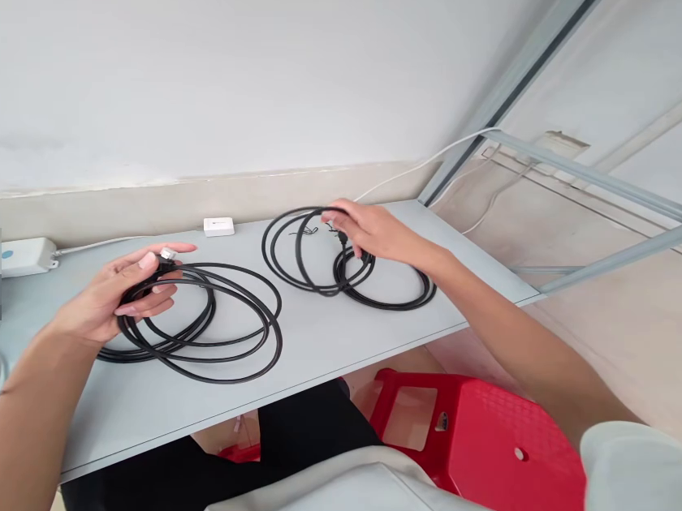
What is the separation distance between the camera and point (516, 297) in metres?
0.54

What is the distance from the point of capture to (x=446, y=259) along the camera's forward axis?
0.32m

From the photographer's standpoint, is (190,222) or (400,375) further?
(400,375)

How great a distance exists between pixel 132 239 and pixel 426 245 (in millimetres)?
492

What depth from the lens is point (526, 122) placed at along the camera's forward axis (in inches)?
23.91

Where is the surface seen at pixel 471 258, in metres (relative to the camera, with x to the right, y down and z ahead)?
(0.282, 0.008, 0.606)

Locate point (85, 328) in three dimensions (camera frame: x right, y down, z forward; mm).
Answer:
(-251, 96, 226)

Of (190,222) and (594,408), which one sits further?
(190,222)

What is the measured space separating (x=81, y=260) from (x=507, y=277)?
0.78 m

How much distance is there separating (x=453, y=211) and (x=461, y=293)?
1.912ft

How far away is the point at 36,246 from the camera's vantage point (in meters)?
0.34

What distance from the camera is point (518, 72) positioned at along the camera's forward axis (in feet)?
1.45

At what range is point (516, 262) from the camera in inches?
29.78

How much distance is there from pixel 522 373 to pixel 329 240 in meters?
0.37

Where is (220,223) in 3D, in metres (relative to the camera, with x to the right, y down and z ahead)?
(-0.228, -0.081, 0.460)

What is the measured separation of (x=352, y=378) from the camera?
101.3 centimetres

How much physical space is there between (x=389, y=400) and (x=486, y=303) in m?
0.74

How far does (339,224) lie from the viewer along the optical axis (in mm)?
338

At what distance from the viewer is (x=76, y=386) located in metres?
0.23

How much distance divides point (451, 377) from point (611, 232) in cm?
54.6

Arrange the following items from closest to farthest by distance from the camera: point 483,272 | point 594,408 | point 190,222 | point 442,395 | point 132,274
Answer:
point 132,274 → point 594,408 → point 190,222 → point 483,272 → point 442,395

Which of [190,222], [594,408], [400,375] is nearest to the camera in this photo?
[594,408]

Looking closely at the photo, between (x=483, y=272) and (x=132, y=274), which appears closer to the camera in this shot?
(x=132, y=274)
